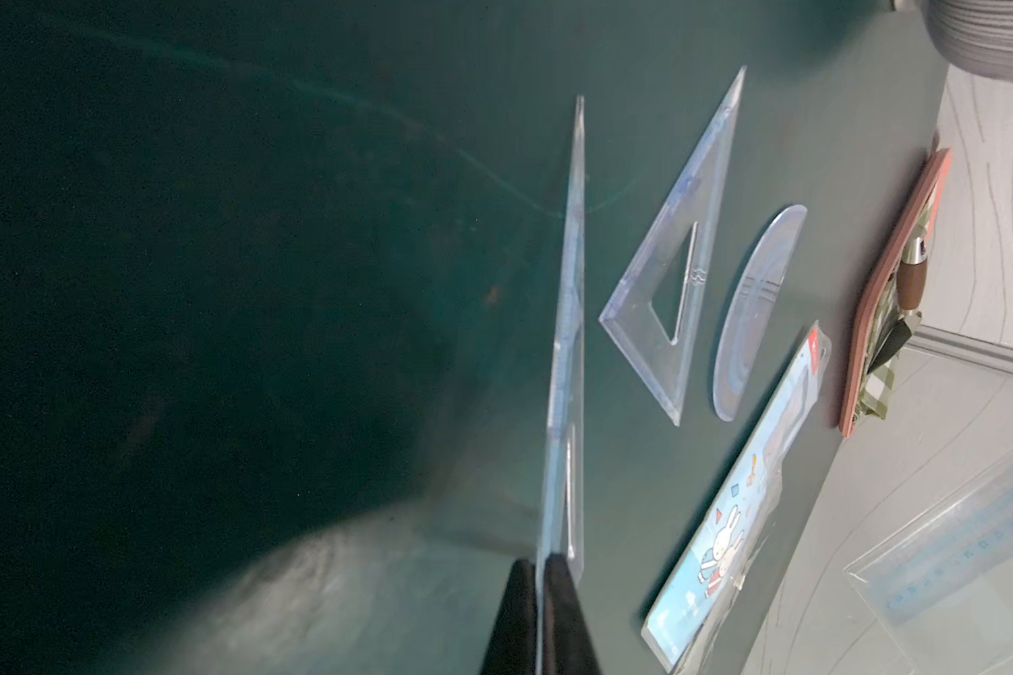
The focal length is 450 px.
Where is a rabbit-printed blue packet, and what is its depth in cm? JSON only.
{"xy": [709, 570], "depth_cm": 26.8}
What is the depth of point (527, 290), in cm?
9.9
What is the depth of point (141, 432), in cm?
5.7
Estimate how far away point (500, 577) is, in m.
0.126
